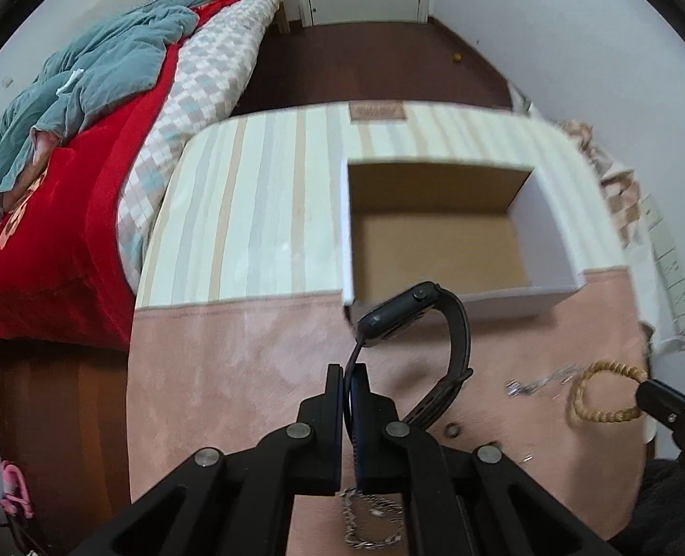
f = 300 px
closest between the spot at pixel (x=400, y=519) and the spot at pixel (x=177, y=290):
spot at pixel (x=400, y=519)
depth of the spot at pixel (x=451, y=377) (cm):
11.5
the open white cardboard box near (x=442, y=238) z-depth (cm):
27.0
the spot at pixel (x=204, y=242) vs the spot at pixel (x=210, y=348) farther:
spot at pixel (x=204, y=242)
